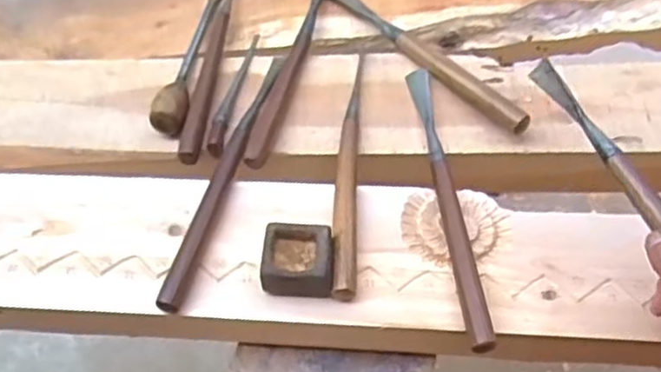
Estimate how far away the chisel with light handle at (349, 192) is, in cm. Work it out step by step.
Endpoints: (359, 55), (349, 301)
True size ≈ 19.3 cm
Size in the image = sqrt((359 - 349)^2 + (301 - 55)^2) = 246 px
Focal length ≈ 690 px
Distance from the camera = focal length * true size / size in the image = 690 * 19.3 / 246 = 54.1 cm
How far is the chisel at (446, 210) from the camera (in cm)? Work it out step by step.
Endpoints: (413, 70), (486, 352)
True size ≈ 22.2 cm
Size in the image = sqrt((486 - 413)^2 + (352 - 70)^2) = 291 px
Distance from the camera = focal length * true size / size in the image = 690 * 22.2 / 291 = 52.6 cm
